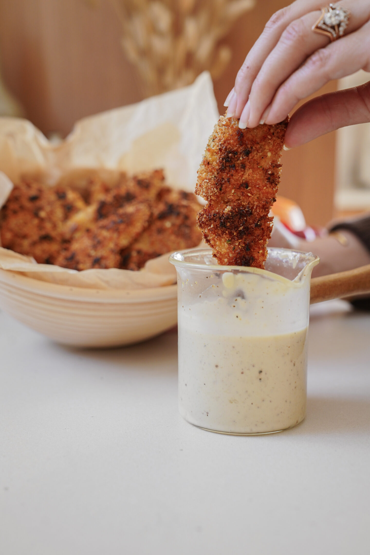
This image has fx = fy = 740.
The creamy sauce at (242, 380) has a width of 2.7 inches.
The creamy sauce at (242, 380) appears at a camera distance of 15.6 inches.
To grasp the clear glass cup, the gripper must open about 2.7 inches.
The diamond ring is roughly 0.7 inches across.
